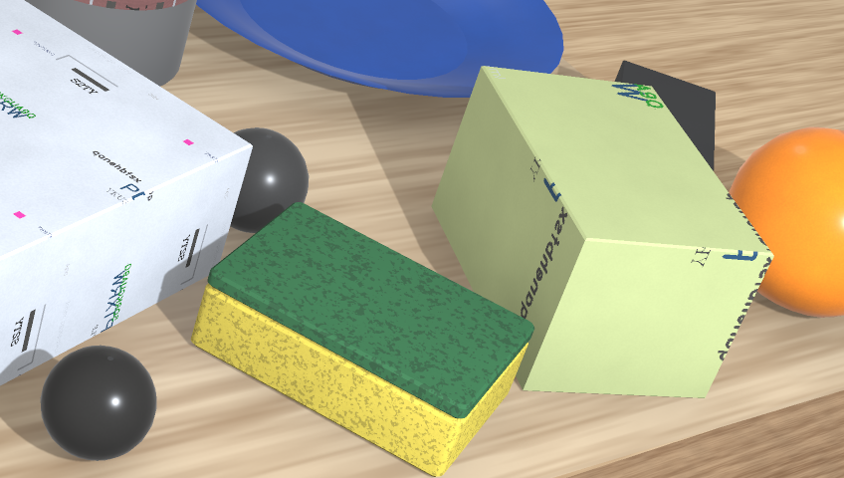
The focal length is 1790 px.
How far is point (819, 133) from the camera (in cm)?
73.2
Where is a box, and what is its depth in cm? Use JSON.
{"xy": [598, 234], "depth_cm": 61.8}
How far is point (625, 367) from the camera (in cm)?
65.7
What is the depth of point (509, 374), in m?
0.623
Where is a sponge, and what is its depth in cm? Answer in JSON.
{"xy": [362, 336], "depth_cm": 59.2}
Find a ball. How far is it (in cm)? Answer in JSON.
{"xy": [99, 402], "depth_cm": 53.1}
